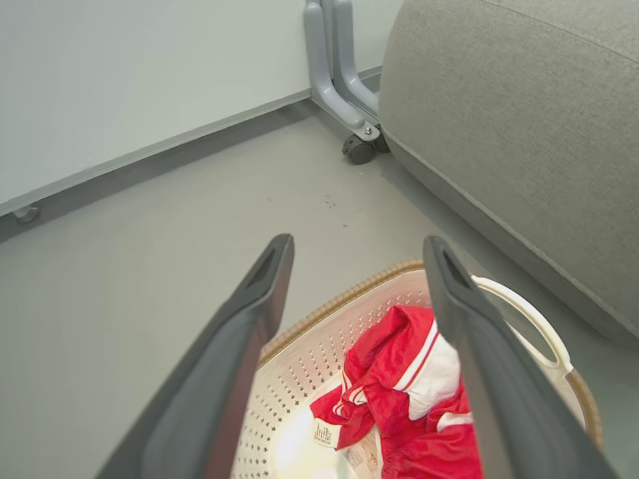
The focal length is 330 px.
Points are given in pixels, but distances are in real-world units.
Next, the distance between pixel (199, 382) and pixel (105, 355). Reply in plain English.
It comes to 19.8 inches.
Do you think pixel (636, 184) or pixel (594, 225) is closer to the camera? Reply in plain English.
Should be pixel (636, 184).
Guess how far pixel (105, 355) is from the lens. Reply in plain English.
18.5 inches from the camera.
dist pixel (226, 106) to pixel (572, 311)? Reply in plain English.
Close to 27.0 inches.
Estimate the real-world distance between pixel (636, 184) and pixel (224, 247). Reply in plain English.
About 21.1 inches.
